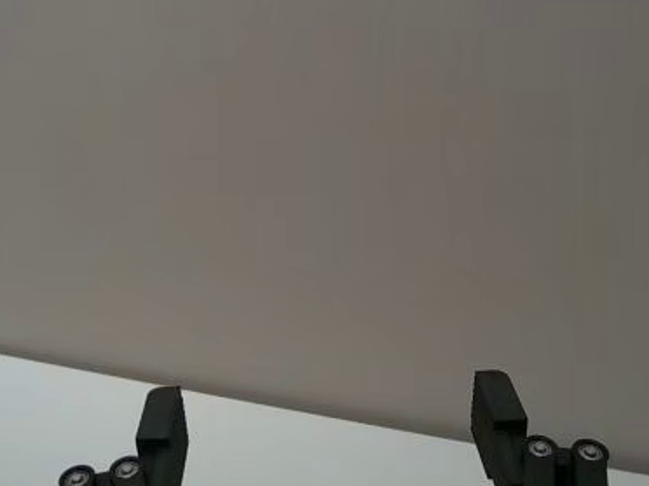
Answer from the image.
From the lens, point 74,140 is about 42.7 cm away.
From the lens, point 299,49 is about 36.2 cm away.
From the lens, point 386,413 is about 46.0 cm away.
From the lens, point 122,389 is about 48.0 cm away.
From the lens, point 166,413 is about 15.4 cm away.
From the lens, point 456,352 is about 42.3 cm away.
